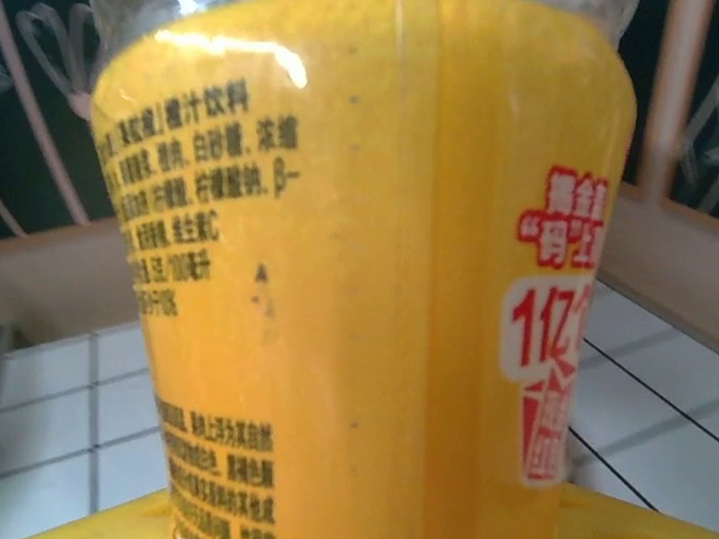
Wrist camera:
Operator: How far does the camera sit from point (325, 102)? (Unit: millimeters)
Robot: Maybe 46 millimeters.
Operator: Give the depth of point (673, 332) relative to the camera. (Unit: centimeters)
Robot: Estimated at 60.7 centimeters.
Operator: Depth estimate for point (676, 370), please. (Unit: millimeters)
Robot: Roughly 556 millimeters from the viewpoint.
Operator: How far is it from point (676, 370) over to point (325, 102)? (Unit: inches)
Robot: My estimate is 24.0 inches.
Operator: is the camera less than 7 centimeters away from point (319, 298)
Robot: yes
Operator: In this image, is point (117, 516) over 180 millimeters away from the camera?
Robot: no
